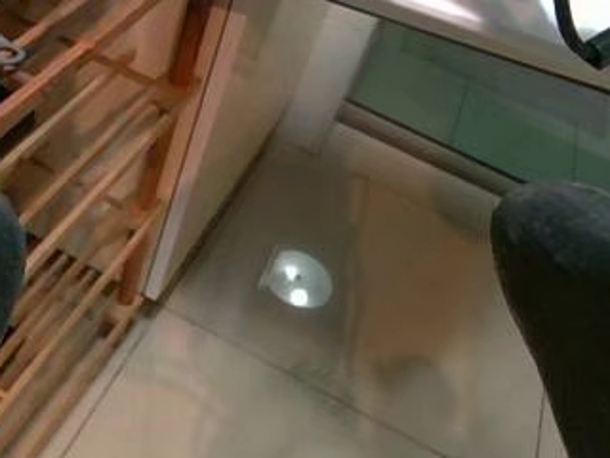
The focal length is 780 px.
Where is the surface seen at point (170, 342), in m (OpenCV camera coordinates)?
(-0.180, 0.151, 1.041)

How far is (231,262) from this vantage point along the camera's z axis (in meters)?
1.16

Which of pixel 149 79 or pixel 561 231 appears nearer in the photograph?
pixel 561 231

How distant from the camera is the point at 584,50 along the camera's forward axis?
1.157 ft

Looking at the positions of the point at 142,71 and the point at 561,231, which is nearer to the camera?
the point at 561,231

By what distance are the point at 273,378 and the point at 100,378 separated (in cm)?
23.5

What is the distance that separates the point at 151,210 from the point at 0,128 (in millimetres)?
469

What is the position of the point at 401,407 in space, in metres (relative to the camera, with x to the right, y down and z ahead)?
(0.129, 0.244, 1.128)

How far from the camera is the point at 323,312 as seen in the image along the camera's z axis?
3.860 ft

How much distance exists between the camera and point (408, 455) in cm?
108.3

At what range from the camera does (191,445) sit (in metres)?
0.97

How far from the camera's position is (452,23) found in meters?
0.50

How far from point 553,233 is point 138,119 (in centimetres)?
70.5

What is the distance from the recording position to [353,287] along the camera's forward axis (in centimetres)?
123.1

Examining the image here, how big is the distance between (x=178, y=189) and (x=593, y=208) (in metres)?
0.80

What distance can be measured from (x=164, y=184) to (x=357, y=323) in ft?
1.46

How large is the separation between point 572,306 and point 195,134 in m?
0.76

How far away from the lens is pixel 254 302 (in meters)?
1.14

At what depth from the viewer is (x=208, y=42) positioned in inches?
28.96

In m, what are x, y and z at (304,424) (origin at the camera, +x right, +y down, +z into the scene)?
(-0.004, 0.253, 1.048)
